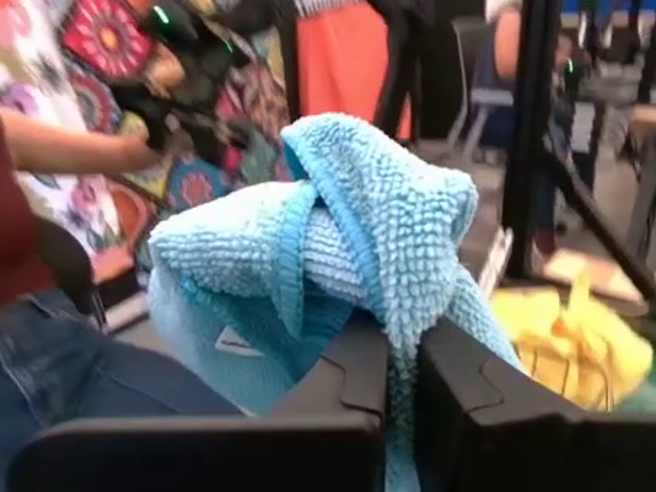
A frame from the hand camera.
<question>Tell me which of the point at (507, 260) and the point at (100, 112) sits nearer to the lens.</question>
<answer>point at (507, 260)</answer>
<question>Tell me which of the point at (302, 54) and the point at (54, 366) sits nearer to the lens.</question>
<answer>point at (54, 366)</answer>
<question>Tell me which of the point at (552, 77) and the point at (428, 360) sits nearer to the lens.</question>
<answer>point at (428, 360)</answer>
